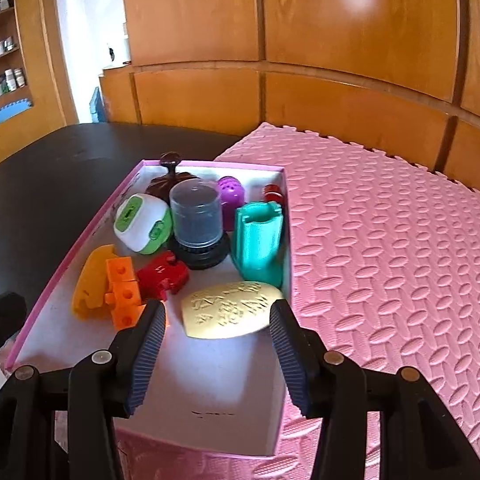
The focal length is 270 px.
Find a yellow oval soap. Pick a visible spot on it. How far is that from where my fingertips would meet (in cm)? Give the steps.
Where the fingertips would meet: at (219, 307), depth ≈ 12.9 cm
Yellow oval soap: at (229, 310), depth ≈ 17.9 cm
Forward = object depth - fingertip depth = 17.9 - 12.9 = 5.0 cm
Right of the fingertips ≈ 0.7 cm
Down from the fingertips ≈ 1.6 cm
Straight-line distance = sqrt(forward^2 + right^2 + down^2) = sqrt(5.0^2 + 0.7^2 + 1.6^2) = 5.3 cm
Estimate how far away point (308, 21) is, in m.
0.358
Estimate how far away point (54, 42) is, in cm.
128.8
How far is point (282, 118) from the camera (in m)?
0.516
